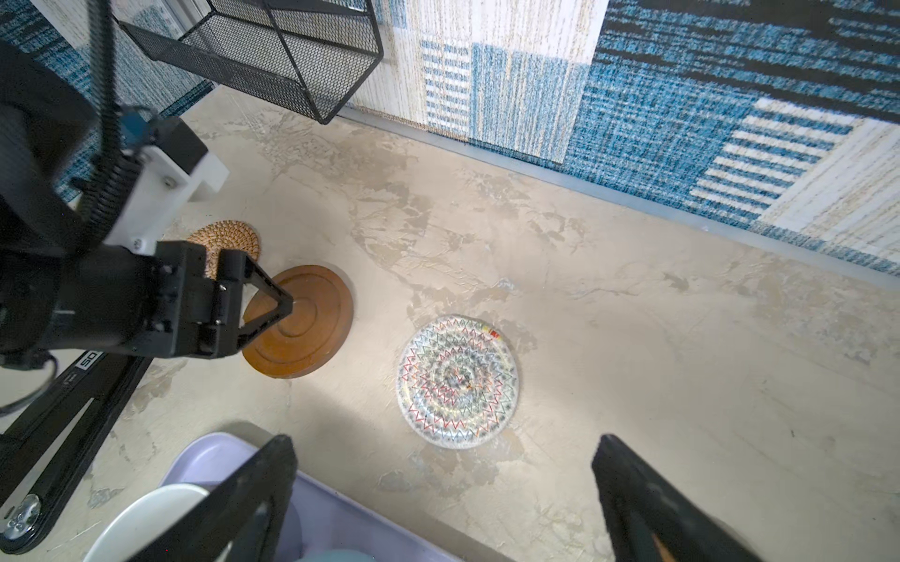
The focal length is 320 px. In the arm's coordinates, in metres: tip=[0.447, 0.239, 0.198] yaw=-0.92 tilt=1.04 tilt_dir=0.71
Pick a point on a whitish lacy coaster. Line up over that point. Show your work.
Whitish lacy coaster: at (457, 377)
Where the gripper would land: (462, 478)
Error right in the image ≈ -0.002 m
Error up in the image ≈ 0.070 m
Image right, in the arm's axes = (cos(yaw), sin(yaw)) = (cos(-0.92), sin(-0.92)) = (0.606, -0.796)
Image up, in the arm's axes = (-sin(yaw), cos(yaw)) = (0.796, 0.606)
Move = error right × image right + error up × image up = -0.002 × (0.606, -0.796) + 0.070 × (0.796, 0.606) = (0.055, 0.044) m
New position = tip + move = (0.447, 0.239) + (0.055, 0.044) = (0.502, 0.283) m
Length of the move = √(0.055² + 0.044²) = 0.070 m
Lined up before moving (within 0.02 m)? 0.070 ≥ 0.02, so no
